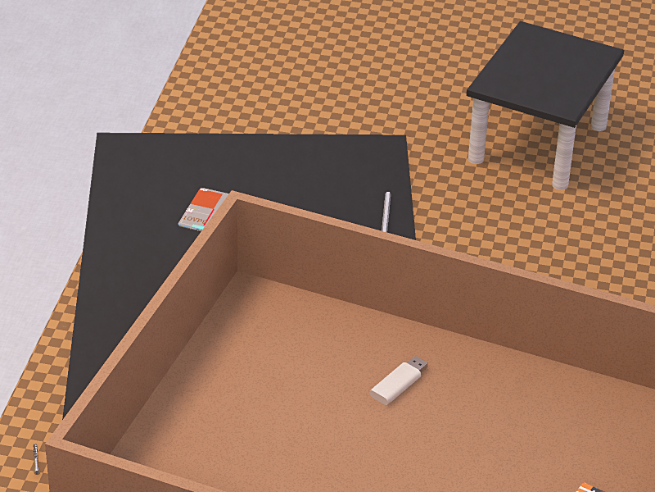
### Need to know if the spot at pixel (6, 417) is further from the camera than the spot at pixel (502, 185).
No

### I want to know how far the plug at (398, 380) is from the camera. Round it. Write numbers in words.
One hundred forty centimetres

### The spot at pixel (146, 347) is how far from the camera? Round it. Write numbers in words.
One hundred thirty-six centimetres

